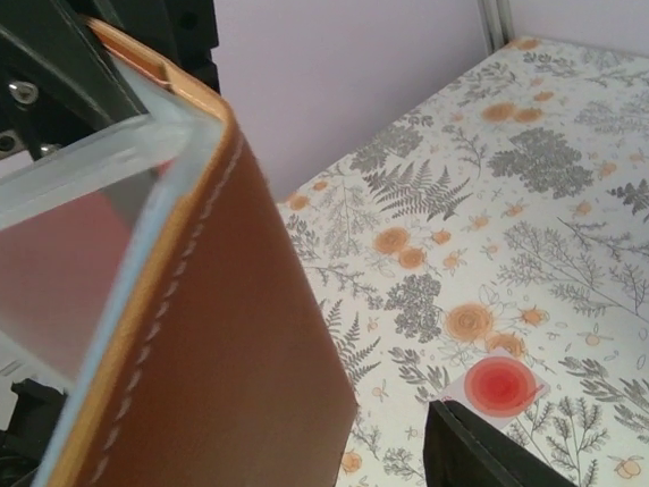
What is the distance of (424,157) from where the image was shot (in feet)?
2.128

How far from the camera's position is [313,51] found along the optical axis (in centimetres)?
67.2

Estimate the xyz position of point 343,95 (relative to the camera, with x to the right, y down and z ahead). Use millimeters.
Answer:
(25, -216, 724)

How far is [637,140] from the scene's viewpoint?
1.724ft

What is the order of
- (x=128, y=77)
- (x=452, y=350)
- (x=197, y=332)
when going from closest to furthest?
(x=197, y=332), (x=128, y=77), (x=452, y=350)

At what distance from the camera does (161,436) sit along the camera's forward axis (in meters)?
0.060

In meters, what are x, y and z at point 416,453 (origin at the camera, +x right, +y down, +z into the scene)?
(0.072, 0.167, 0.388)

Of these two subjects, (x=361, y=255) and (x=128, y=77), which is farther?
(x=361, y=255)

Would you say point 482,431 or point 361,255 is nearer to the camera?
point 482,431

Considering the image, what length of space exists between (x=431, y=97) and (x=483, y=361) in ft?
1.486

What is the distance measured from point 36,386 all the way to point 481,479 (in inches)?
17.53

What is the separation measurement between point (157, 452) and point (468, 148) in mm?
617

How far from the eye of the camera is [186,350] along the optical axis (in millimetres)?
63

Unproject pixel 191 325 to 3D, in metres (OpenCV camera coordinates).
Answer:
(-0.018, 0.011, 0.063)

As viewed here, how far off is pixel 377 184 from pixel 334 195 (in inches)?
2.43

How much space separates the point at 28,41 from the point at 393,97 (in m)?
0.698

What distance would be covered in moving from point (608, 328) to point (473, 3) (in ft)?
1.787

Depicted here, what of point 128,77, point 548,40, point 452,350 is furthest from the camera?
point 548,40

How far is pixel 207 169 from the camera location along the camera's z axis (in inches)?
2.53

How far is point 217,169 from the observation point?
0.215ft

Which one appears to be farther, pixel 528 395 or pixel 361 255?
pixel 361 255

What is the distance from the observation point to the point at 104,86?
106mm

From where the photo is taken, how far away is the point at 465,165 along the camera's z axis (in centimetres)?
60.5
